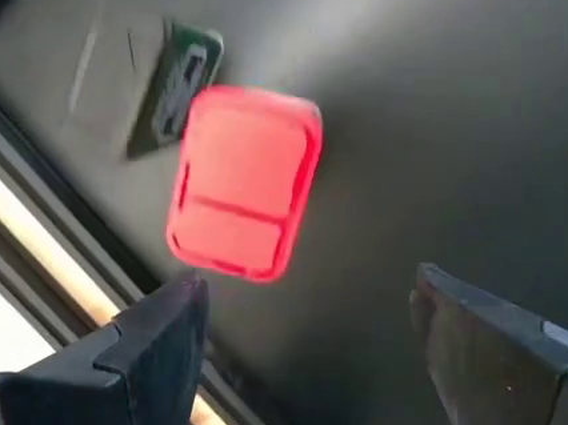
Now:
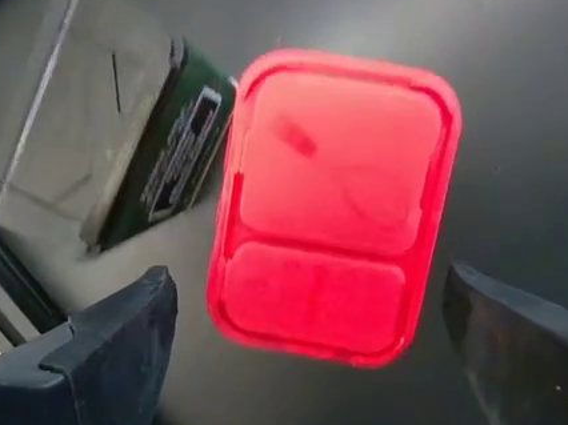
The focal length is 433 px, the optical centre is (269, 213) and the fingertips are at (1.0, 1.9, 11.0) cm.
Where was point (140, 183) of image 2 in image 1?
[150, 114]
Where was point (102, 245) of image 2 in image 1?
[128, 157]
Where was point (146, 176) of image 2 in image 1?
[154, 110]
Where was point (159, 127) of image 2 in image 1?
[160, 79]
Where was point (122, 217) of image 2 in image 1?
[139, 137]
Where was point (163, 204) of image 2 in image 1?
[167, 131]
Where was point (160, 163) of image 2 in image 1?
[163, 101]
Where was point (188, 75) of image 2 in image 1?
[177, 41]
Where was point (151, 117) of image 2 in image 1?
[153, 77]
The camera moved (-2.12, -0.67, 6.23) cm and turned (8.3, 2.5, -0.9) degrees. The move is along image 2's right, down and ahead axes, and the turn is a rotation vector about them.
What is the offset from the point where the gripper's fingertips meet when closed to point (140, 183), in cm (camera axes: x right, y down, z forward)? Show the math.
Same point in image 1: (150, 114)
Lens distortion: small
Corrected for the turn = (150, 114) rotated by (-8.3, -2.5, 0.9) degrees = (133, 176)
Parallax in x = 133 - 140 = -7 px, too small to triangulate
Depth by eye ≈ 11.5 cm
Right of the camera = (x - centre x) × depth / focal length = (140 - 269) × 11.5 / 433 = -3.4 cm
Down from the camera = (y - centre y) × depth / focal length = (183 - 213) × 11.5 / 433 = -0.8 cm
Offset = (right, down, depth) - fingertips = (-3.4, -0.8, 11.5) - (1.0, 1.9, 11.0) = (-4.4, -2.7, 0.5) cm
Is that point where the fingertips would close? no
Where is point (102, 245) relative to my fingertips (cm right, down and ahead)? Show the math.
Same point in image 1: (128, 157)
Lens distortion: small
Corrected for the turn = (128, 157) rotated by (-8.3, -2.5, 0.9) degrees = (108, 217)
Parallax in y = 217 - 245 = -28 px
Pixels from centre = 217 - 213 = 4 px
Depth = (focal length × move down - pixels from centre × move ahead) / parallax = (433 × (-0.67) - 4 × 6.23) / (-28) = (-290.11 - 24.92) / (-28) = -315.03 / (-28) = 11.3 cm
Right of the camera = (x - centre x) × depth / focal length = (102 - 269) × 11.3 / 433 = -4.4 cm
Down from the camera = (y - centre y) × depth / focal length = (245 - 213) × 11.3 / 433 = 0.8 cm
Offset = (right, down, depth) - fingertips = (-4.4, 0.8, 11.3) - (1.0, 1.9, 11.0) = (-5.4, -1.1, 0.3) cm
Is that point where the fingertips would close? no
